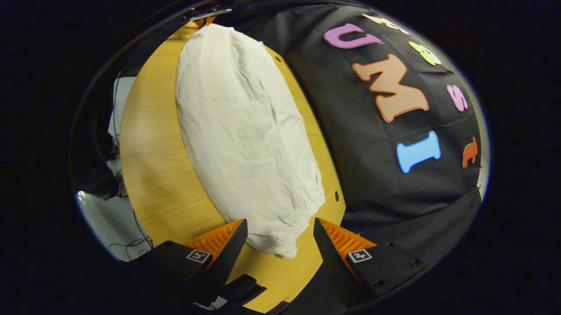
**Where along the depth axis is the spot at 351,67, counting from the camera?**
50.6 cm

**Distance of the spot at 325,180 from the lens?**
53.4 cm

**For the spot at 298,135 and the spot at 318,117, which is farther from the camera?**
the spot at 318,117

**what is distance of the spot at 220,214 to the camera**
16.2 cm

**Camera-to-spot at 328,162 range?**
64.2 cm

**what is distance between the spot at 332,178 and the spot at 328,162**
8.6 cm

